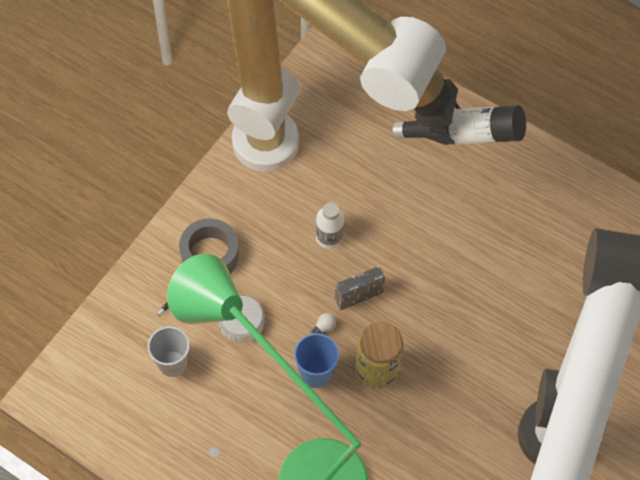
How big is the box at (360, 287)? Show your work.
True size ≈ 9.7 cm
Edges: (335, 298), (384, 277)
Apparent size = sqrt((384 - 335)^2 + (298 - 277)^2) = 53 px
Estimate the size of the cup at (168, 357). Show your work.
True size ≈ 8.9 cm
Edges: (168, 327), (168, 376)
Apparent size = 376 - 327 = 49 px
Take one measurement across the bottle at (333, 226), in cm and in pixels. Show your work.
True size ≈ 5.0 cm
Edges: (316, 226), (343, 226)
Apparent size = 343 - 316 = 27 px
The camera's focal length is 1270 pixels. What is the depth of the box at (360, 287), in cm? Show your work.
Distance = focal length * true size / apparent size = 1270 * 9.7 / 53 = 232.4 cm
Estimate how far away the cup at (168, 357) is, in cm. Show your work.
Distance = focal length * true size / apparent size = 1270 * 8.9 / 49 = 230.7 cm
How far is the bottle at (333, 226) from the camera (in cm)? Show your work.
Distance = focal length * true size / apparent size = 1270 * 5.0 / 27 = 235.2 cm
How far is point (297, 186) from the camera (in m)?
2.484
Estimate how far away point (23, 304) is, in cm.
311.0
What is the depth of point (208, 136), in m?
3.340
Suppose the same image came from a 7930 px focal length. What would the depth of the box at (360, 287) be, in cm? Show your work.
Distance = focal length * true size / apparent size = 7930 * 9.7 / 53 = 1451.3 cm
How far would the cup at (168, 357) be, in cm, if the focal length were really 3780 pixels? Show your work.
Distance = focal length * true size / apparent size = 3780 * 8.9 / 49 = 686.6 cm
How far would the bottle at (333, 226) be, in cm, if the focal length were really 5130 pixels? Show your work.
Distance = focal length * true size / apparent size = 5130 * 5.0 / 27 = 950.0 cm
